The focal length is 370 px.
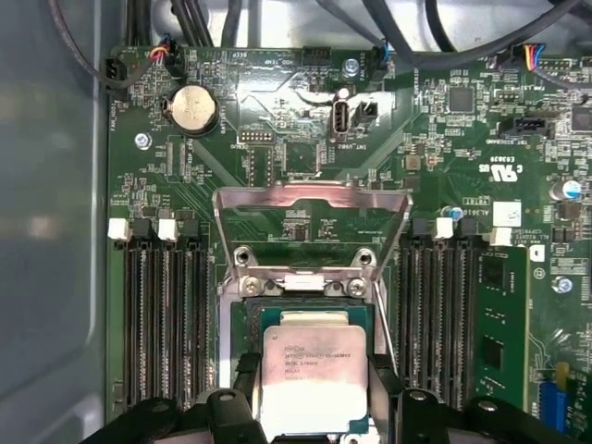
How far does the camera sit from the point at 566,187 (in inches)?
6.37

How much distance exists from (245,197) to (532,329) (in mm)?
147

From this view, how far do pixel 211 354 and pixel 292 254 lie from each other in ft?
0.192

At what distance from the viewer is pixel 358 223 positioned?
169 millimetres

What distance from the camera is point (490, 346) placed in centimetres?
15.3

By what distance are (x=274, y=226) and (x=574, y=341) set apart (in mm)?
151

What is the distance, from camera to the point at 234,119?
16.8 cm

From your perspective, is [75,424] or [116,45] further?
[116,45]

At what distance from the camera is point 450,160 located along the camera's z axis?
16.9 centimetres

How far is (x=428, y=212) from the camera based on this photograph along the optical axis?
0.555ft

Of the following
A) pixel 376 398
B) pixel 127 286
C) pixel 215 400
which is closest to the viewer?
pixel 215 400

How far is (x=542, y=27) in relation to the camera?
0.513 feet

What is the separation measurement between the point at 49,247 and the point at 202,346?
75 millimetres

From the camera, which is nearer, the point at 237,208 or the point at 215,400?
the point at 215,400

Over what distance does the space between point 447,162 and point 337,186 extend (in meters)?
0.052

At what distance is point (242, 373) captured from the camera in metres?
0.134

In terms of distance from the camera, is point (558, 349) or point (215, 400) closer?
point (215, 400)

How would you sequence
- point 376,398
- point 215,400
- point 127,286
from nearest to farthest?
point 215,400 < point 376,398 < point 127,286

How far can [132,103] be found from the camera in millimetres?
167

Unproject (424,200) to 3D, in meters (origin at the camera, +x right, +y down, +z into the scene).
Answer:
(0.060, -0.012, 0.169)

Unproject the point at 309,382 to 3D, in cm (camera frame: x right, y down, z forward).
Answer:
(0.6, 6.4, 15.0)

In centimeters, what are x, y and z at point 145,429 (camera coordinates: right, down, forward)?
(-3.8, 5.2, 9.2)

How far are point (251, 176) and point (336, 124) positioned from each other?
4.4 cm
